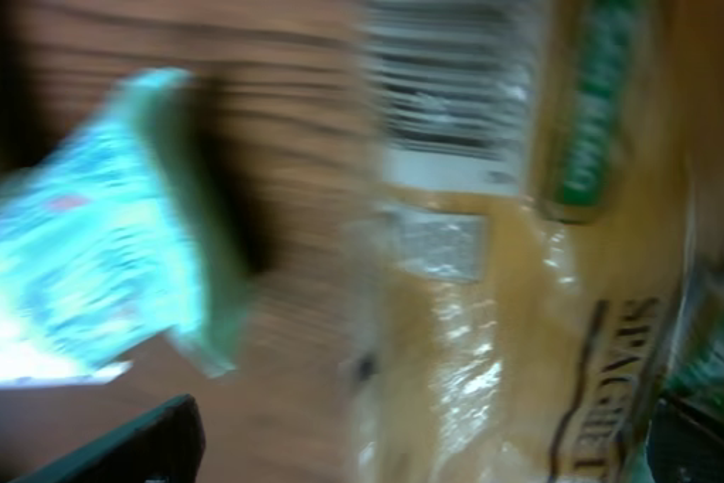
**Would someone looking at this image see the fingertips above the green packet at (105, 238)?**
No

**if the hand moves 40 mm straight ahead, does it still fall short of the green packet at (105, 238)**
Yes

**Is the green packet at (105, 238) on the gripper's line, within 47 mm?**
No

